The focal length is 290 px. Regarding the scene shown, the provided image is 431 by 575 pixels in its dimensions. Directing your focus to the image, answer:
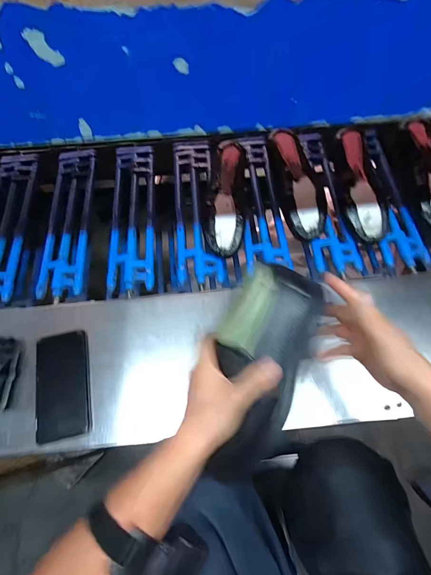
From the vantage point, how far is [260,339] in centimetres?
32.5

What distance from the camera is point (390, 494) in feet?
1.269

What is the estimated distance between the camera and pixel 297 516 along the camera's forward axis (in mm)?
402

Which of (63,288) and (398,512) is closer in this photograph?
(398,512)

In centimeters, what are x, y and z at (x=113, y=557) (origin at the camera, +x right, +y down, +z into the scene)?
(-8.7, 22.9, 24.2)

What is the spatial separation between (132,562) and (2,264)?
589 millimetres

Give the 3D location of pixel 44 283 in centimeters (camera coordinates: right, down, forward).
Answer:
(-34.4, -0.7, 57.4)

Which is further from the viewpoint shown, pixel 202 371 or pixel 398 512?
pixel 398 512

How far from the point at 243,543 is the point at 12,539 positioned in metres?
1.164

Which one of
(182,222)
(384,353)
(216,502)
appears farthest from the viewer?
(182,222)

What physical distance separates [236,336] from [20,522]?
1307 mm

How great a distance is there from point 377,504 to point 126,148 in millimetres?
855

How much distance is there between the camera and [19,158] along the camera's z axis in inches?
28.76

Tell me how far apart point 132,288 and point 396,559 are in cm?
54.7

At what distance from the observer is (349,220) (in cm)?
60.0

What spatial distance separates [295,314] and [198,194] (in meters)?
0.434

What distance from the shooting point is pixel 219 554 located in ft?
1.107

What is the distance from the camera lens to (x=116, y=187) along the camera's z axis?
68.1 centimetres

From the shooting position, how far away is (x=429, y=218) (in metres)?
0.609

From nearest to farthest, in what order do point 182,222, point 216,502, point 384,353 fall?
point 384,353 < point 216,502 < point 182,222

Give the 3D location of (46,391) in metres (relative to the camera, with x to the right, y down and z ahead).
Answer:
(-0.263, 0.163, 0.444)

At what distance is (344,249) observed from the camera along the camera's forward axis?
0.598m

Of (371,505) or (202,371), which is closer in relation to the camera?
(202,371)
